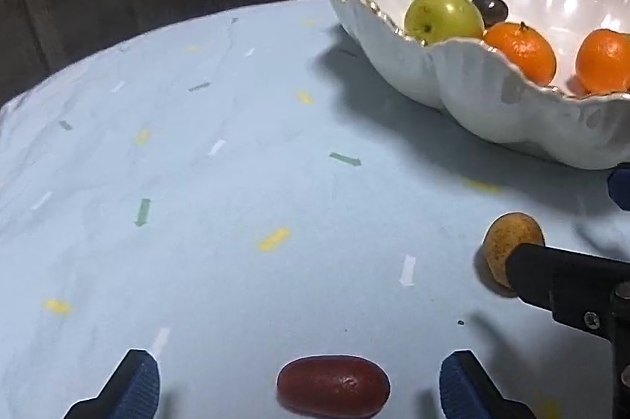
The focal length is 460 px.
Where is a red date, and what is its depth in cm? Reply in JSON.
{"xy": [325, 386], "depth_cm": 12.7}
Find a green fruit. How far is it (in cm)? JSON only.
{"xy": [436, 15], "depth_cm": 23.0}
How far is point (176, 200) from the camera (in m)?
0.203
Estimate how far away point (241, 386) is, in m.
0.141
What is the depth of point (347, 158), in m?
0.216
